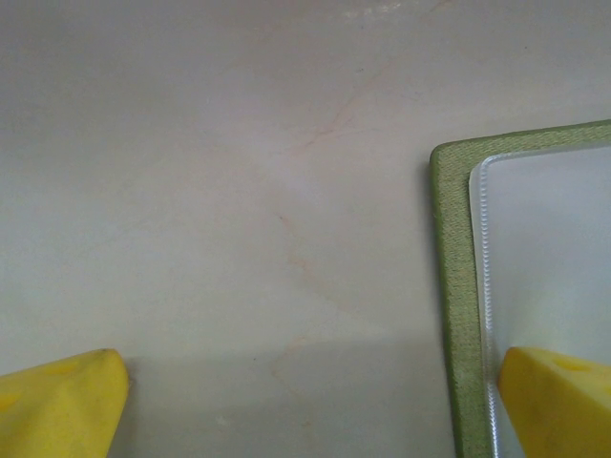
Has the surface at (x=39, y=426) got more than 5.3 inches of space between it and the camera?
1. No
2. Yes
1. No
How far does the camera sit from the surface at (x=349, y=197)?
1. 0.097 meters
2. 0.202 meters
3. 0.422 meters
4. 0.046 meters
1. 0.097 meters
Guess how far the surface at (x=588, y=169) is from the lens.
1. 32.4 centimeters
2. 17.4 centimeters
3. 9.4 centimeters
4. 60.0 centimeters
3. 9.4 centimeters
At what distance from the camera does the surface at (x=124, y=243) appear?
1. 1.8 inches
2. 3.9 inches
2. 3.9 inches
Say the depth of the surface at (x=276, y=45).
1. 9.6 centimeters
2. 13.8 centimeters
1. 9.6 centimeters
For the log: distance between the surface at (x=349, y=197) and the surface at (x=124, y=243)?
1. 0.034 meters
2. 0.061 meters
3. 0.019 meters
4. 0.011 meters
2. 0.061 meters
